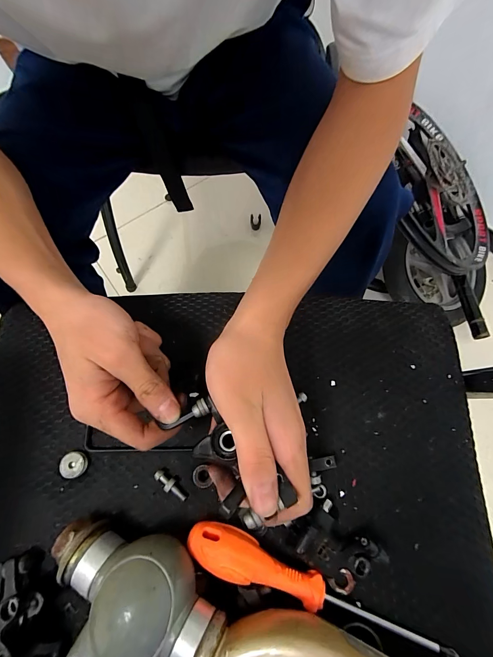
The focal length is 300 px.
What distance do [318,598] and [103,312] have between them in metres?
0.252

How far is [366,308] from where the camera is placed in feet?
1.037

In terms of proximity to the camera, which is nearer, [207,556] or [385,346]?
[207,556]

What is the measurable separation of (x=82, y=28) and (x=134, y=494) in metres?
0.366

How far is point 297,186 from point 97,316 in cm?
18.3

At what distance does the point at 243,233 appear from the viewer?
924mm

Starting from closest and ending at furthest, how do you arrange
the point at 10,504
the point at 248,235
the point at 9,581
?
1. the point at 9,581
2. the point at 10,504
3. the point at 248,235

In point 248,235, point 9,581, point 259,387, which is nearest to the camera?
point 259,387

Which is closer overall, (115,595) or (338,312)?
(115,595)

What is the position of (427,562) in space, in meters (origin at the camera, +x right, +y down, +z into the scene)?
(0.139, 0.180, 0.234)

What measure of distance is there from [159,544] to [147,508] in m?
0.050

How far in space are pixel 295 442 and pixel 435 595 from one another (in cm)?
17.5

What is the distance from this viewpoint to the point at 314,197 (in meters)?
0.231

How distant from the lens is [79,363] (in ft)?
0.631

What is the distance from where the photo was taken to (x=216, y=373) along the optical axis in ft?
0.623

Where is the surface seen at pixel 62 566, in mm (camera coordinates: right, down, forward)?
(-131, 170, 217)

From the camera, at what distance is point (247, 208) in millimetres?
919

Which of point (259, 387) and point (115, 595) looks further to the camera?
point (115, 595)

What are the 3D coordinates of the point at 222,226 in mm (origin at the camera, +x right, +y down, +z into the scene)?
(-72, -313, 929)

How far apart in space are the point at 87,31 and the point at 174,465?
0.348 metres

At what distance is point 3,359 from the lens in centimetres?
30.4

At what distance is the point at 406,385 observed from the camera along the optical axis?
280mm

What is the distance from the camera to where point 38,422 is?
11.03 inches
